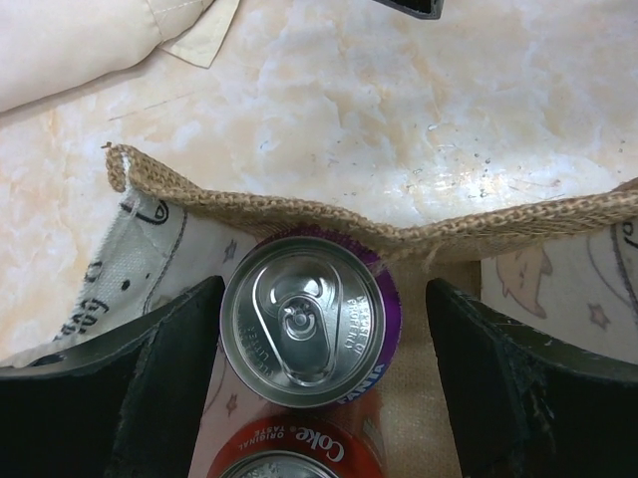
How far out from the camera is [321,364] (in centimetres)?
12.0

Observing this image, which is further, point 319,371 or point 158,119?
point 158,119

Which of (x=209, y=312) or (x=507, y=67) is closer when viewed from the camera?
(x=209, y=312)

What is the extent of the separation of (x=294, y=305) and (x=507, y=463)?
0.067m

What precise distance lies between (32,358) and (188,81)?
0.233m

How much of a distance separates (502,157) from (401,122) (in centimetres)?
6.5

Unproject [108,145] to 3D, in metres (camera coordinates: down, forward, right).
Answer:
(-0.066, 0.273, -0.152)

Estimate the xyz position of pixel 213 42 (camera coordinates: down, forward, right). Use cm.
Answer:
(-13.8, 26.9, -7.7)

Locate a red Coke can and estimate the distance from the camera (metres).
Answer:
[284, 453], 0.118 metres

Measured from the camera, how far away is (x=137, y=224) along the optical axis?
92 mm

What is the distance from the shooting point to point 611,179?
0.727 feet

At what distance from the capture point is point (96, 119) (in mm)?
278

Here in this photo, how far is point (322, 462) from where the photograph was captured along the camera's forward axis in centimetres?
11.7

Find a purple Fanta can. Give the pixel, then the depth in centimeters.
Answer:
(304, 323), 12.0 centimeters

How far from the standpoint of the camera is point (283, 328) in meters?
0.121

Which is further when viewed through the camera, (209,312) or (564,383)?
(209,312)

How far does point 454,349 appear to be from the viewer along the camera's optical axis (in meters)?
0.118

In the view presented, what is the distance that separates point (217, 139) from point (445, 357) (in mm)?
204

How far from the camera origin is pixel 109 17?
0.247m
